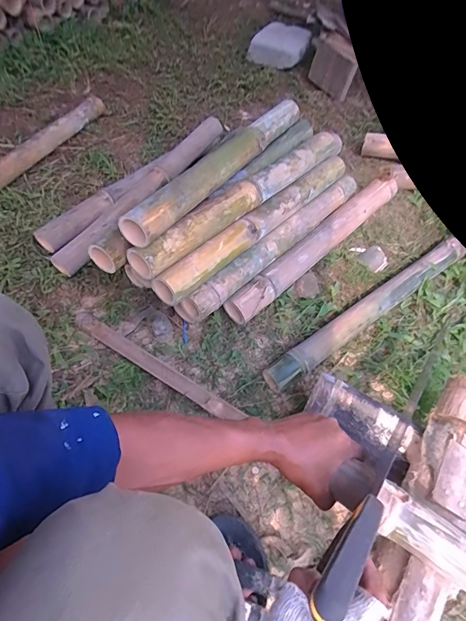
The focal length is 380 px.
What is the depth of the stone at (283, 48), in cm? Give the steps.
Edges: (252, 38), (305, 52)
Actual size ≈ 22.6 cm
Apparent size = √((305 − 252)² + (52 − 38)²) = 55 px
Distance from the camera = focal length × actual size ÷ apparent size = 380 × 22.6 ÷ 55 = 156.1 cm
